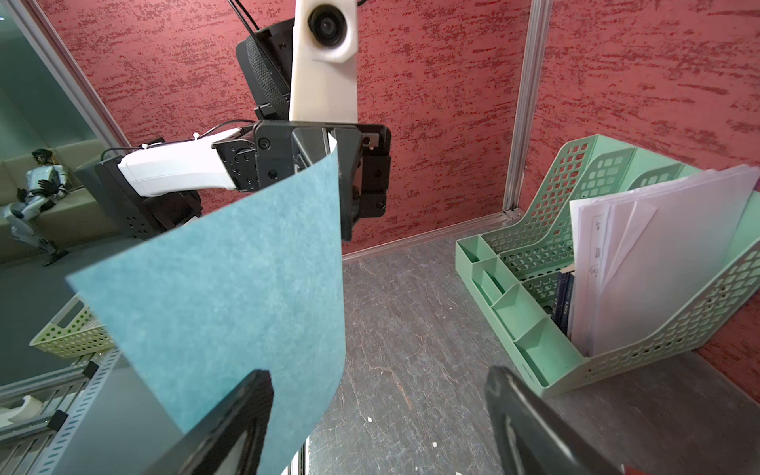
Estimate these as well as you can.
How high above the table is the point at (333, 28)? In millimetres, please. 529 mm
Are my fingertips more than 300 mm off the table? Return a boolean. true
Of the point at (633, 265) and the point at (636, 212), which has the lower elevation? the point at (633, 265)
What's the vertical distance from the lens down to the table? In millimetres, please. 528 mm
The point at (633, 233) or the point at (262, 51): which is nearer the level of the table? the point at (633, 233)
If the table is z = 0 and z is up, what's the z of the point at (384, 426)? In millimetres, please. 0 mm
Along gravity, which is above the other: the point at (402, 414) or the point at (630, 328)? the point at (630, 328)
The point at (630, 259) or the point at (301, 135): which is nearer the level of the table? the point at (630, 259)
